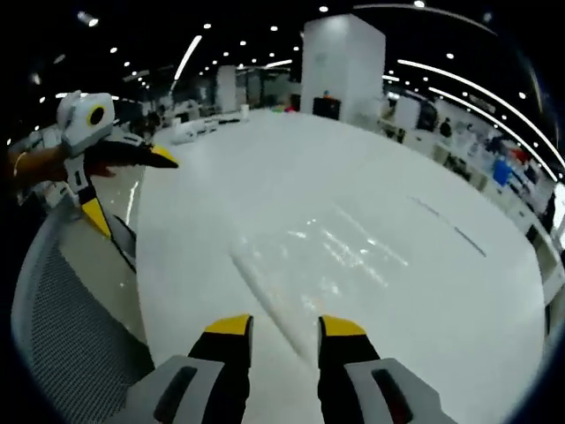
Give me the range from the camera to the surface at (186, 253). Measure in m. A rough figure will do. Answer in a sentence. The image puts the surface at (186, 253) at a depth of 0.20 metres.
Depth of the surface at (256, 183) from the viewer? Measure in m. A rough figure will do. Answer in a sentence. The image puts the surface at (256, 183) at a depth of 0.31 metres.
how far away is the surface at (440, 268) from the surface at (344, 209)
Measure in m. A rough figure will do. Answer in a sentence. The estimated distance from the surface at (440, 268) to the surface at (344, 209) is 0.21 metres.
What's the z-distance of the surface at (373, 275) from the camera? Measure in m. A rough figure will do. Answer in a sentence. The surface at (373, 275) lies at roughly 0.21 metres from the camera.
What's the distance to the surface at (440, 268) from the camera position? Measure in m. A rough figure will do. Tell me briefly. The depth of the surface at (440, 268) is 0.23 metres.
Need to know if the surface at (281, 255) is further from the camera than the surface at (156, 182). True or false? false
Tell me the distance from the viewpoint to the surface at (344, 209). Measure in m. A rough figure will do. Answer in a sentence. In this image, the depth of the surface at (344, 209) is roughly 0.30 metres.
Let me check the distance from the surface at (373, 275) to the surface at (186, 253). Measure in m. A rough figure will do. Answer in a sentence. A straight line from the surface at (373, 275) to the surface at (186, 253) would be 0.23 metres long.
